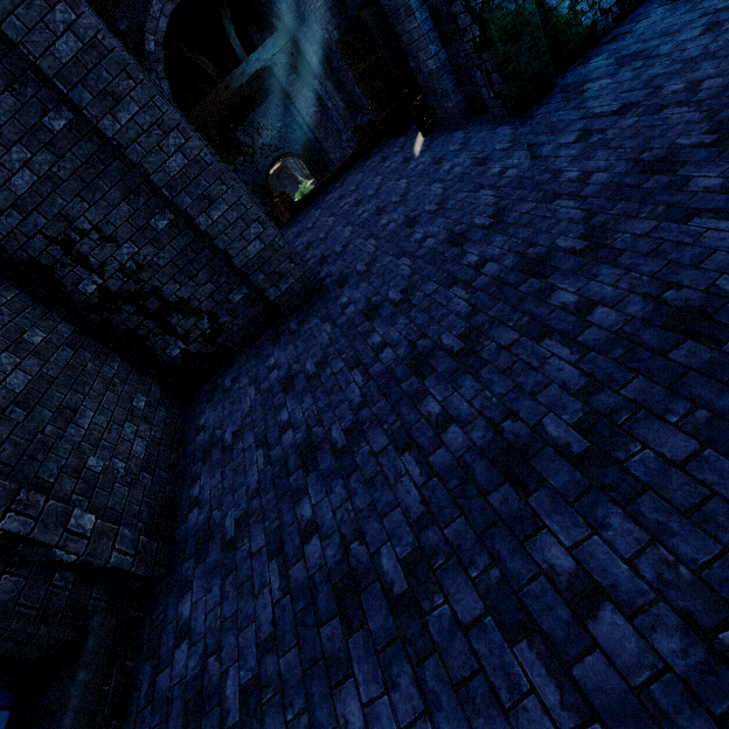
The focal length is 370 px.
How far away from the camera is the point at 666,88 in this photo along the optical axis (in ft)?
14.3

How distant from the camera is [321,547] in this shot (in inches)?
122

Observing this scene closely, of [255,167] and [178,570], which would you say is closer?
[178,570]

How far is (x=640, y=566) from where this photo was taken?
1872 millimetres

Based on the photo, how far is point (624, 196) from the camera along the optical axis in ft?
11.9

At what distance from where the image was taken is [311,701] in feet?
7.81

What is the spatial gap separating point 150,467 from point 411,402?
12.5 feet

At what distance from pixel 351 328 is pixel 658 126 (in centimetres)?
411

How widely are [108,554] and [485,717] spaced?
3.63 meters

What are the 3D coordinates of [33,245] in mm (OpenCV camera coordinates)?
(-4695, -1687, 5319)

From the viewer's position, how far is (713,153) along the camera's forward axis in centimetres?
330

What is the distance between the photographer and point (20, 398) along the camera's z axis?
4.16 m

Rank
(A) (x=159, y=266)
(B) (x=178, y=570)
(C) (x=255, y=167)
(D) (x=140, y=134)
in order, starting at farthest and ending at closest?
(C) (x=255, y=167) > (A) (x=159, y=266) > (D) (x=140, y=134) > (B) (x=178, y=570)

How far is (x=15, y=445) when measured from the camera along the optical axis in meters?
3.76

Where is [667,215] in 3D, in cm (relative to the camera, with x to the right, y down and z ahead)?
(259, -127, 316)

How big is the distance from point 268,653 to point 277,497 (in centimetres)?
131

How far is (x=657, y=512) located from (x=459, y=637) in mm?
1274

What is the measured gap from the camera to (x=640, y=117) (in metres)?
4.29

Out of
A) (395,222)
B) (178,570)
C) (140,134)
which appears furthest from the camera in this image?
(395,222)

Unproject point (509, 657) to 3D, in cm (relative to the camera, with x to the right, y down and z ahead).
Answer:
(76, 152, 195)

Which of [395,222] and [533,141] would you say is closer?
[533,141]

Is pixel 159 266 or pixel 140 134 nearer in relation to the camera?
pixel 140 134

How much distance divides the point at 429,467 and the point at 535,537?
3.03 feet
